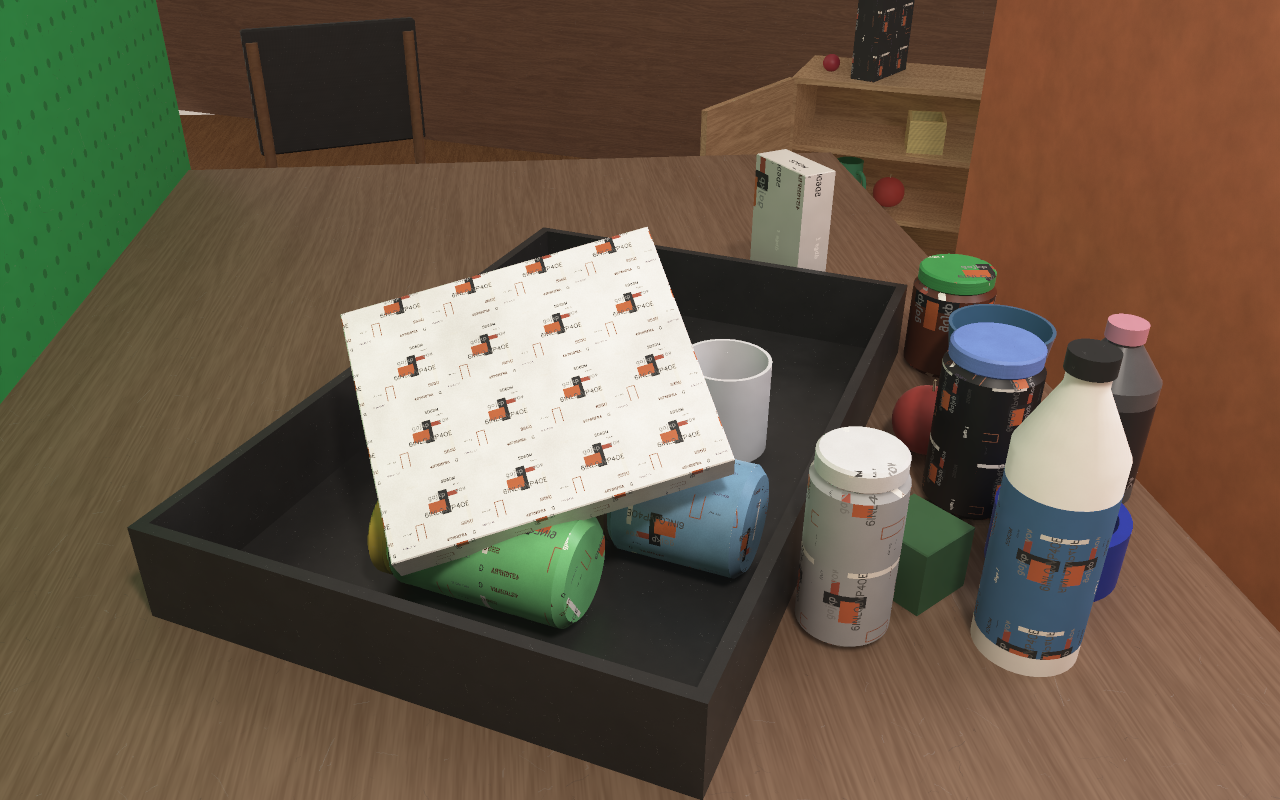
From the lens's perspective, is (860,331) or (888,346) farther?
(860,331)

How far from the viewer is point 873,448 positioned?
0.661 m

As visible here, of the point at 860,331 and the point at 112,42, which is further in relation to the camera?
the point at 112,42

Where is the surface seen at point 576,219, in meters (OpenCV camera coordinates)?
(-0.084, -0.240, 1.411)

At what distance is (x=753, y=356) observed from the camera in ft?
2.985

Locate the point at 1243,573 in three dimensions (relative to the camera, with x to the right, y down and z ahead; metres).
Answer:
(0.637, 0.183, 1.119)

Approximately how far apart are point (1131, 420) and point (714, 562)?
0.345 m

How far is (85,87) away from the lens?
121.2 centimetres

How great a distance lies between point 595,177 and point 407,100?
1.388m

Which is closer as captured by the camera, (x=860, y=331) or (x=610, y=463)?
(x=610, y=463)

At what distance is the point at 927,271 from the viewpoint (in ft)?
3.283

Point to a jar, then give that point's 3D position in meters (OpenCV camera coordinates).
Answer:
[942,298], at (0.283, -0.095, 0.992)

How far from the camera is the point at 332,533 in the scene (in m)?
0.806

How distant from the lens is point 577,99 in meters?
4.389

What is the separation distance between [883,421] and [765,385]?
152 millimetres

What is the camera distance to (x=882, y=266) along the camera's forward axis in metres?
1.279

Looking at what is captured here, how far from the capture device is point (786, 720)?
651 mm

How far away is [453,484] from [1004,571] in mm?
353
